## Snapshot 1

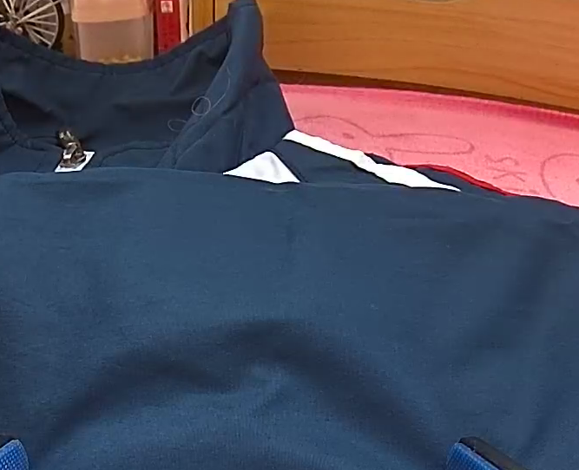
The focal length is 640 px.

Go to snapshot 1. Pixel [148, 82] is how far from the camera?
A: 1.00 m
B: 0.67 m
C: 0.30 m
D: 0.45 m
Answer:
C
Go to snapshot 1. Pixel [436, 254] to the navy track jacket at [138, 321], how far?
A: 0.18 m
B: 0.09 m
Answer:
B
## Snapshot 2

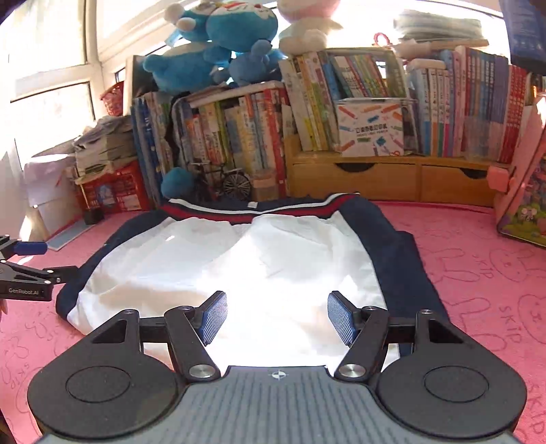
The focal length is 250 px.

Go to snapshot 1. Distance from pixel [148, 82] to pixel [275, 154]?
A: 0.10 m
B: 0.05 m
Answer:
A
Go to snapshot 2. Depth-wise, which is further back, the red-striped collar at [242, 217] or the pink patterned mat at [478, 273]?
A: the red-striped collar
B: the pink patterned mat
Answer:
A
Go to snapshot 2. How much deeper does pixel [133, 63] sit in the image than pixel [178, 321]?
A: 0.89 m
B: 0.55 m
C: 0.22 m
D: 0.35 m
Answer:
D
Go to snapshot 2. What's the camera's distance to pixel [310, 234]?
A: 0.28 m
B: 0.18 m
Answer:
A
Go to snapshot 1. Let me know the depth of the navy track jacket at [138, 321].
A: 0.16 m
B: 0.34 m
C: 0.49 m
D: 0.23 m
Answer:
A
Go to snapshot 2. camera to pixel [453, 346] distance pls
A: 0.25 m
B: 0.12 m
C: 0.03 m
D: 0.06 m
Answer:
D
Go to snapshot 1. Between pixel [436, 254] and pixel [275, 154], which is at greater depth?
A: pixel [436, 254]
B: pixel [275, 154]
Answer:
B
